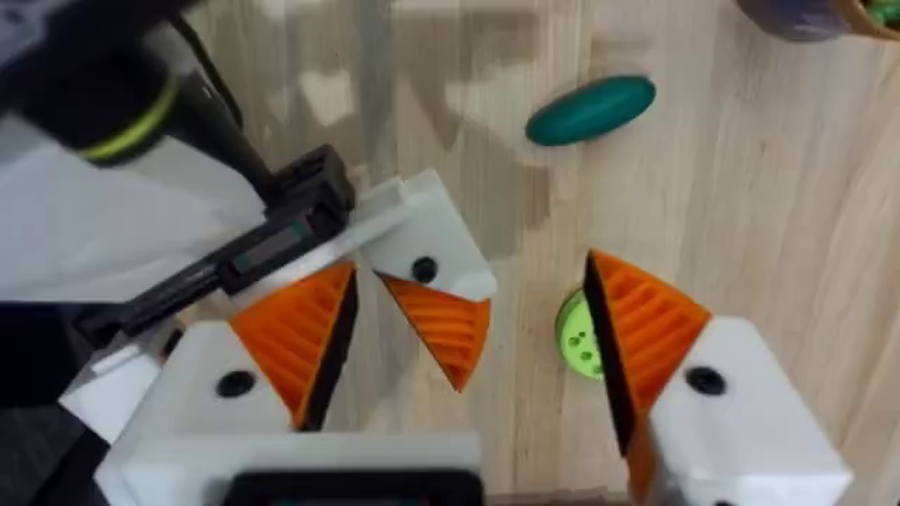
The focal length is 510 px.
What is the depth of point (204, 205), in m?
0.151
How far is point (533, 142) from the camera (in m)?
0.376
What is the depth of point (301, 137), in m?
0.355
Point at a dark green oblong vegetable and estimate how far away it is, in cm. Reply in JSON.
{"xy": [611, 100], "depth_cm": 34.3}
